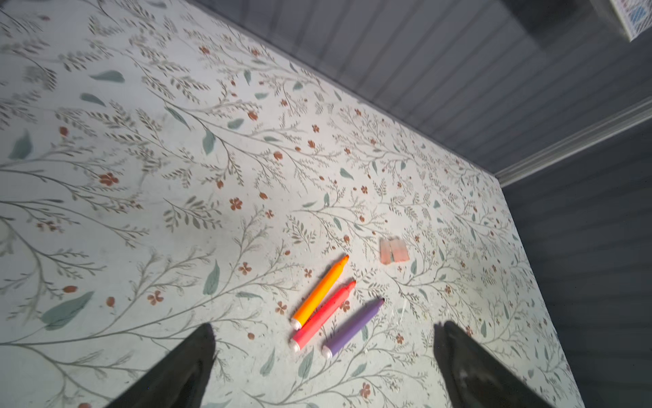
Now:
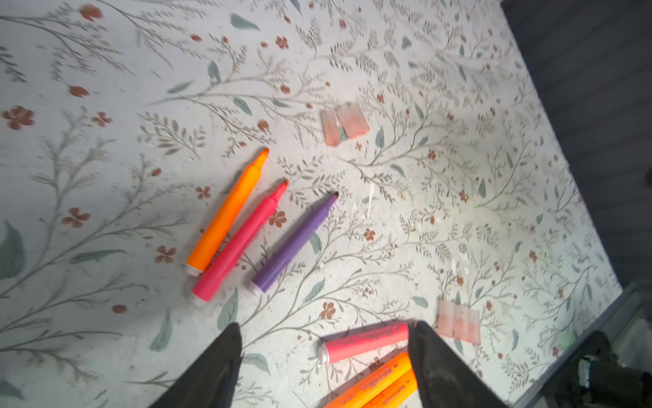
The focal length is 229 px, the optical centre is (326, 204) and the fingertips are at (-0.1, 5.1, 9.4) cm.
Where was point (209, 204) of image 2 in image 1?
[309, 282]
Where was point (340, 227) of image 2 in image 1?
[381, 325]
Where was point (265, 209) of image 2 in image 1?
[341, 296]
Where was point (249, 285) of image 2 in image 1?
[322, 348]
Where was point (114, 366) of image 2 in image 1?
[240, 376]
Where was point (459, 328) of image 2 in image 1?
out of view
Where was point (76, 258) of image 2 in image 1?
[239, 294]
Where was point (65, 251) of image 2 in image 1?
[235, 287]
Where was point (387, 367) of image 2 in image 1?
out of view
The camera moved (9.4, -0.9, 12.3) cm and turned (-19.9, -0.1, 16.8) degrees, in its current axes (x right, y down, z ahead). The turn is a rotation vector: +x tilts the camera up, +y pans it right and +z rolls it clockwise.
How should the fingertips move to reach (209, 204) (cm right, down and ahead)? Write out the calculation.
In image 1: (309, 282)
Lens distortion: small
Corrected for the turn = (309, 282) rotated by (19.9, 0.1, -16.8) degrees = (321, 202)
Disparity in x = 321 - 209 = 112 px
Pixels from centre = 321 - 326 = -5 px
Depth = (focal length * move right - pixels from centre * move ahead) / disparity = (229 * 9.4 - (-5) * 12.3) / 112 = (2152.6 - (-61.5)) / 112 = 2214.1 / 112 = 19.8 cm
Right of the camera = (x - centre x) * depth / focal length = (209 - 326) * 19.8 / 229 = -10.1 cm
Down from the camera = (y - centre y) * depth / focal length = (204 - 204) * 19.8 / 229 = 0.0 cm
Offset = (right, down, depth) - fingertips = (-10.1, 0.0, 19.8) - (-0.1, 5.1, 9.4) = (-10.0, -5.1, 10.4) cm
Is that point where the fingertips would close? no
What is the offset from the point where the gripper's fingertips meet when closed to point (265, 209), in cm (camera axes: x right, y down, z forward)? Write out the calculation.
In image 1: (341, 296)
Lens distortion: small
Corrected for the turn = (341, 296) rotated by (19.9, 0.1, -16.8) degrees = (353, 205)
Disparity in x = 353 - 265 = 88 px
Pixels from centre = 353 - 326 = 27 px
Depth = (focal length * move right - pixels from centre * move ahead) / disparity = (229 * 9.4 - 27 * 12.3) / 88 = (2152.6 - 332.1) / 88 = 1820.5 / 88 = 20.7 cm
Right of the camera = (x - centre x) * depth / focal length = (265 - 326) * 20.7 / 229 = -5.5 cm
Down from the camera = (y - centre y) * depth / focal length = (209 - 204) * 20.7 / 229 = 0.5 cm
Offset = (right, down, depth) - fingertips = (-5.5, 0.5, 20.7) - (-0.1, 5.1, 9.4) = (-5.4, -4.6, 11.3) cm
Is that point where the fingertips would close? no
